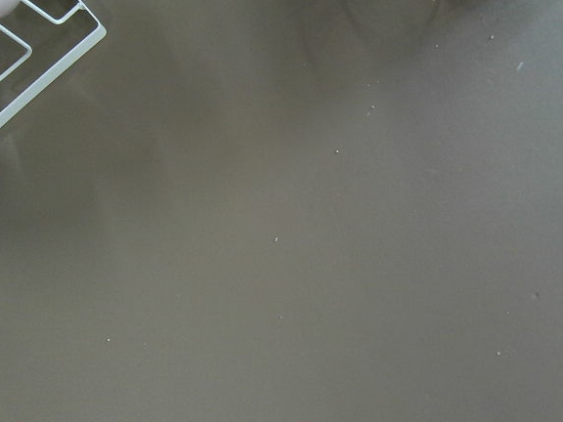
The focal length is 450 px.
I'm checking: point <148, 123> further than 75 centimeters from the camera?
No
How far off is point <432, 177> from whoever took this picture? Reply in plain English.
From the lens, point <432, 177> is about 38.8 centimeters away.
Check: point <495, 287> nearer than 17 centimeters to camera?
No
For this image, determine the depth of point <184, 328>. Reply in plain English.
Point <184, 328> appears at a camera distance of 38.2 centimeters.
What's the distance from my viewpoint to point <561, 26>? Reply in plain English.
The camera is separated from point <561, 26> by 39.4 centimeters.
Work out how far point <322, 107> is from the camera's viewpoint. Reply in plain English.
Point <322, 107> is at a depth of 39.0 centimeters.
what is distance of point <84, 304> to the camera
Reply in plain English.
The z-distance from the camera to point <84, 304> is 38.3 centimeters.
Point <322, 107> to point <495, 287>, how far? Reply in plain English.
The real-world distance between point <322, 107> and point <495, 287> is approximately 21.3 centimeters.
